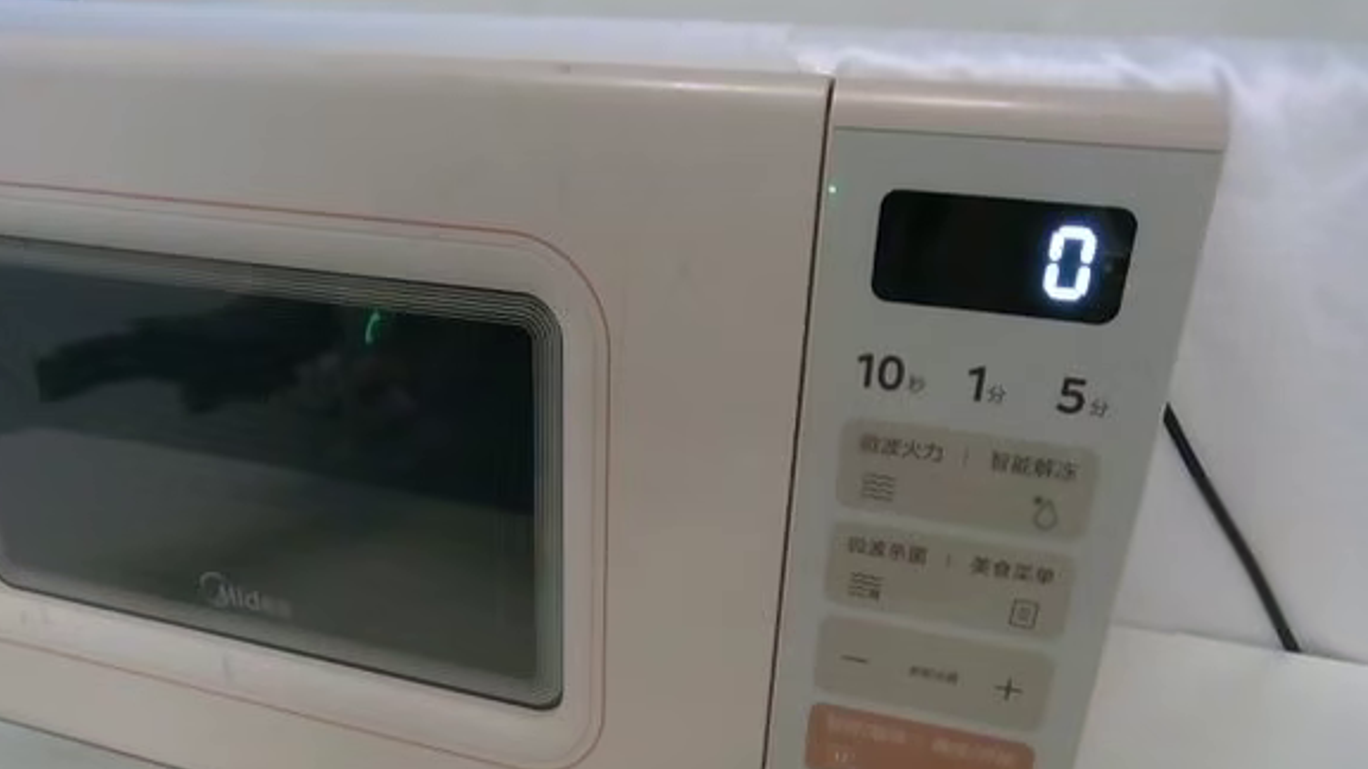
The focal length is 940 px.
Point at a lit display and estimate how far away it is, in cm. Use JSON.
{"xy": [1005, 257], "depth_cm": 19.9}
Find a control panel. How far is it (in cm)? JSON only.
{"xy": [970, 492], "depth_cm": 21.9}
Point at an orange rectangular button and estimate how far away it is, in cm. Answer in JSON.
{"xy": [920, 763], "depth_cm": 24.9}
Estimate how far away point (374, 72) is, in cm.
22.4
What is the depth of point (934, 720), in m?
0.243
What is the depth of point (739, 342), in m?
0.222
